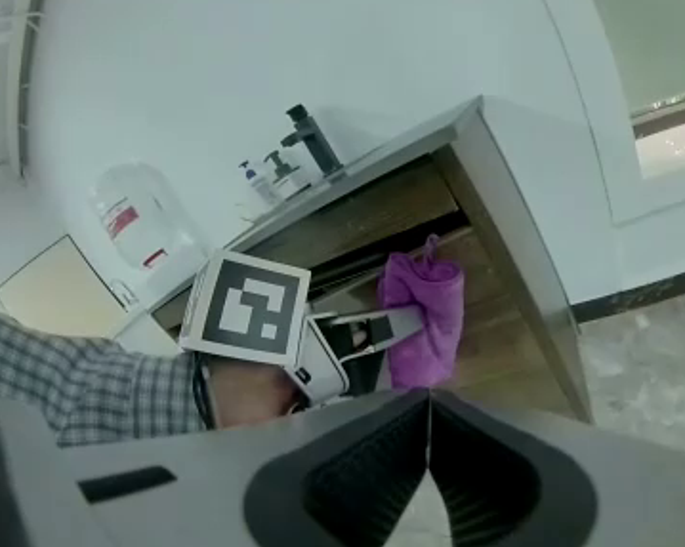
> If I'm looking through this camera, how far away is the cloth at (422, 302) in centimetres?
~25.7 cm
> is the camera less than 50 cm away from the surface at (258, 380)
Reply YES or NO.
YES
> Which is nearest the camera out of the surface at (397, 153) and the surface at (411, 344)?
the surface at (397, 153)
